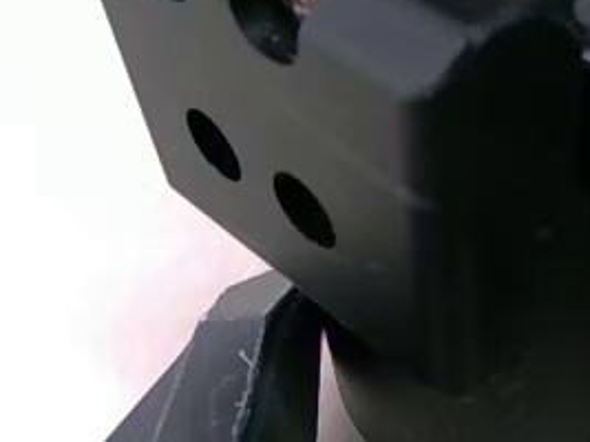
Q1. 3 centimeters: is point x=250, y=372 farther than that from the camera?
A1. yes

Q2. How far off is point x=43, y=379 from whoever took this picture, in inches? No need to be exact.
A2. approximately 4 inches

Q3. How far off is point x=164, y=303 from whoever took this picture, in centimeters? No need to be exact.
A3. approximately 11 centimeters

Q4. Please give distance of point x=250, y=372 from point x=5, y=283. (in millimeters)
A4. approximately 61 millimeters

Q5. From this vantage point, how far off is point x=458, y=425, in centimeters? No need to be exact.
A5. approximately 7 centimeters

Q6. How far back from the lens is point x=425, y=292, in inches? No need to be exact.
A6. approximately 2 inches

